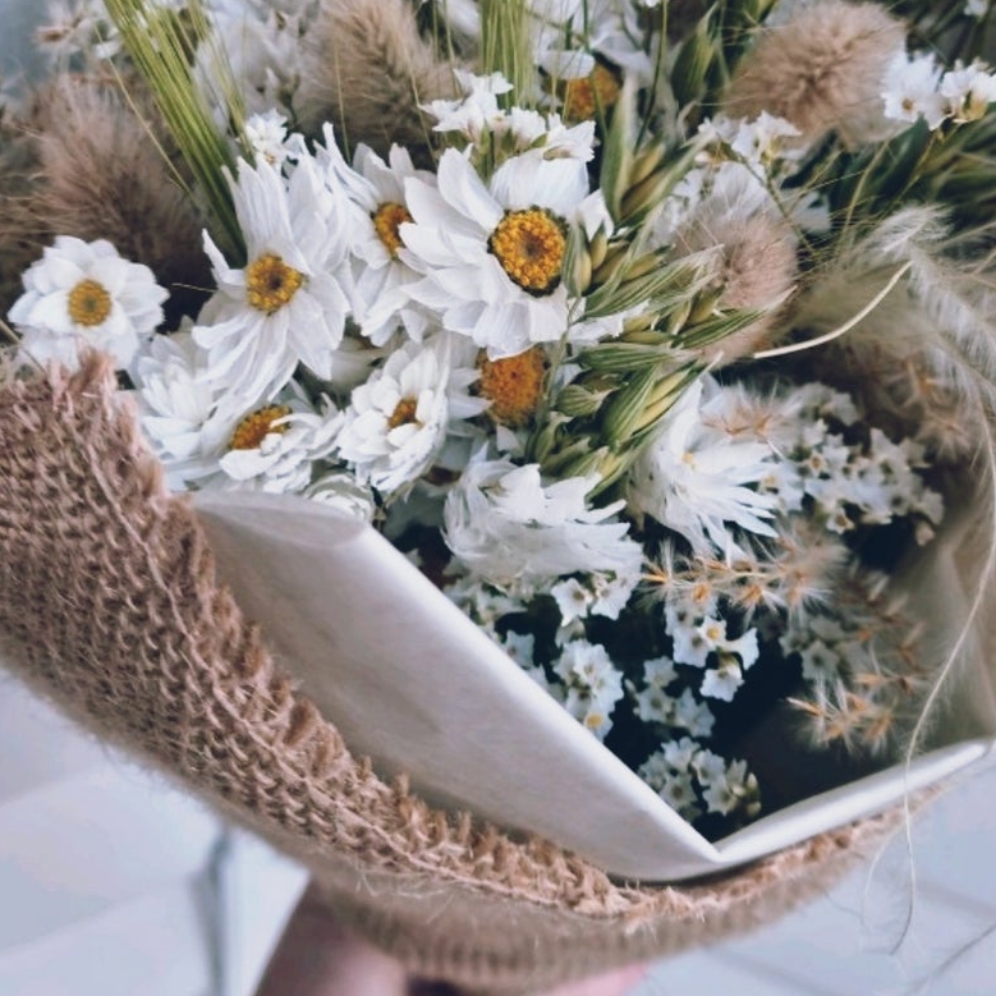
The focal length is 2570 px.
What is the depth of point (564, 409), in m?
0.531
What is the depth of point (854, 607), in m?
0.600
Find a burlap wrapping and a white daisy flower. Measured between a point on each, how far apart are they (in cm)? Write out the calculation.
Burlap wrapping: pixel (220, 700), depth: about 52.5 cm
White daisy flower: pixel (276, 285), depth: about 51.8 cm
Difference across the image: about 8.5 cm
Depth difference = 52.5 - 51.8 = 0.7 cm
Total distance = sqrt(difference across the image^2 + depth difference^2) = sqrt(8.5^2 + 0.7^2) = 8.5 cm
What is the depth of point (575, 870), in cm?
54.5
